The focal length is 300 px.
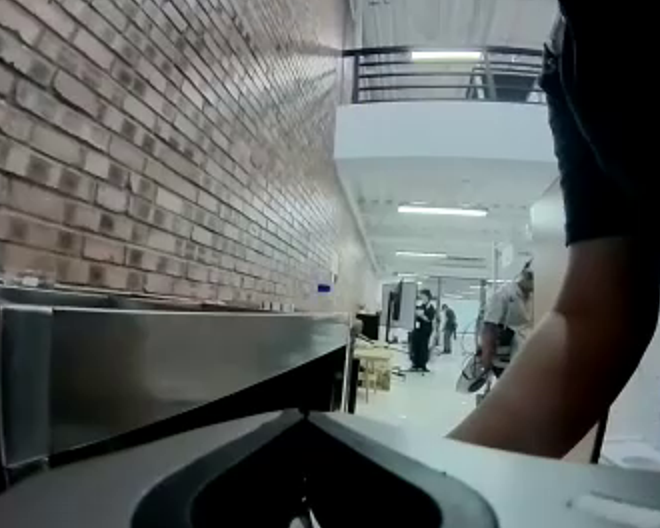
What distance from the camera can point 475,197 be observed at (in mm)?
3528

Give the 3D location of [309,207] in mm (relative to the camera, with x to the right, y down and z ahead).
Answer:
(-149, -414, 2155)

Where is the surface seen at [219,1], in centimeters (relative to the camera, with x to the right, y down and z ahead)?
(-39.0, -98.8, 87.1)

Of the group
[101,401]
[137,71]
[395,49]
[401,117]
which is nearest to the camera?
[101,401]

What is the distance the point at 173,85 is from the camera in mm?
736

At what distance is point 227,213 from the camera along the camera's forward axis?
1093 mm

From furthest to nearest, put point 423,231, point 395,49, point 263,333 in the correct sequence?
point 423,231, point 395,49, point 263,333

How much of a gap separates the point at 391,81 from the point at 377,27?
190.3 cm

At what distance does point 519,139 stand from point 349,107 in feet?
5.317

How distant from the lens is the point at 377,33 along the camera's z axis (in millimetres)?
4070

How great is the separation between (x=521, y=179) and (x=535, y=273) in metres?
1.598

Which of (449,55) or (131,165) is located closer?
(131,165)

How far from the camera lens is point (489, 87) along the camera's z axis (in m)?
2.753

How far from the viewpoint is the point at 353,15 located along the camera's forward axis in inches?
137.27

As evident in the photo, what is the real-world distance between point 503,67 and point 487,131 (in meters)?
1.129

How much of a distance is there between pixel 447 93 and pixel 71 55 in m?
3.398

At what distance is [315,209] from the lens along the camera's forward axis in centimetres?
228.8

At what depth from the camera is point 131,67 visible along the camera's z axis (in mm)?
582

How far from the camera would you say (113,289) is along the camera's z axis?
607 mm

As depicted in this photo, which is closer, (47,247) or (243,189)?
(47,247)

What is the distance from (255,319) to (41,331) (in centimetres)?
21.1

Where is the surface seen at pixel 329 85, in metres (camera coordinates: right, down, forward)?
(0.013, -1.609, 2.493)

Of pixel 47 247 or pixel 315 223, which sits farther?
pixel 315 223
